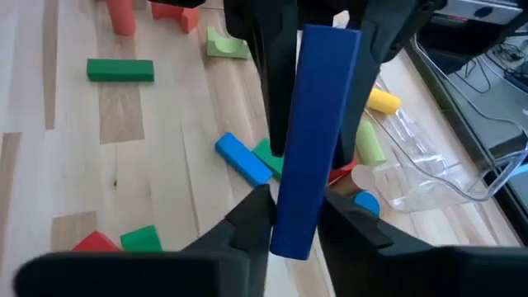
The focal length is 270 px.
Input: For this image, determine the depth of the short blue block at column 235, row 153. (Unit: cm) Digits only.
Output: 31.9
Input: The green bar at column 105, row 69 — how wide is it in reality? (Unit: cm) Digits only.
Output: 2.8
